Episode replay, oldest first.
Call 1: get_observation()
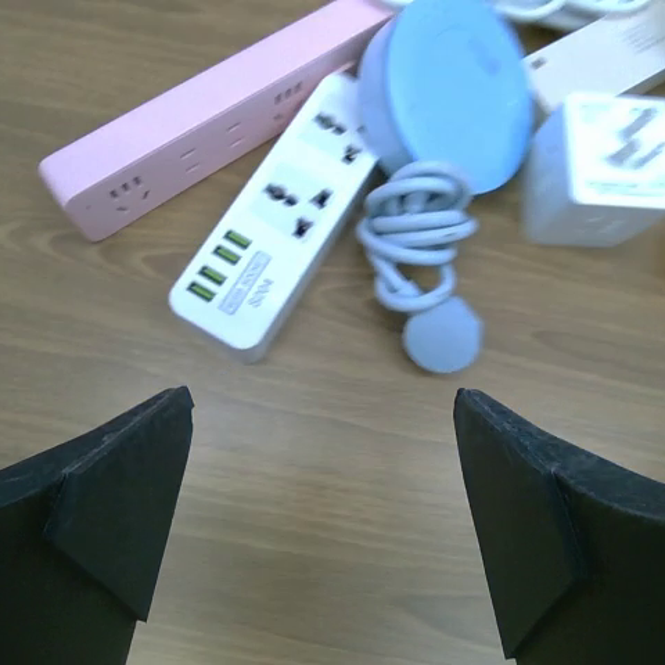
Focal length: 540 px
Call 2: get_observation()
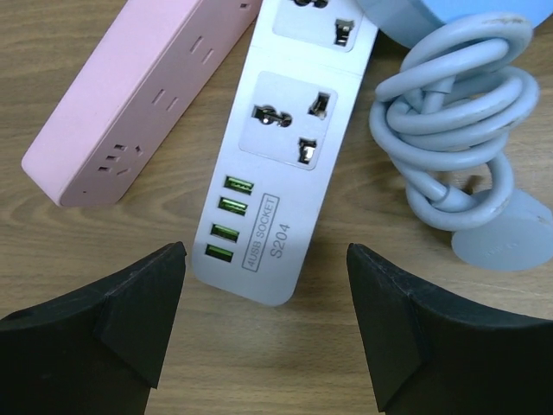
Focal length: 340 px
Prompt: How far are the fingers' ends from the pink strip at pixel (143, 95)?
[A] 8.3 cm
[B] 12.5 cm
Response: A

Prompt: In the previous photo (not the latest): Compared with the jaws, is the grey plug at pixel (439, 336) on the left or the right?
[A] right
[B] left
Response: A

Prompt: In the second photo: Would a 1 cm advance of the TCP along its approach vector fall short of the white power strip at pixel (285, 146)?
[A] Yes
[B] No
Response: A

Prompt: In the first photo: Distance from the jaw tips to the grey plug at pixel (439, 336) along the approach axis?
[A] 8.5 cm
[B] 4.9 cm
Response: A

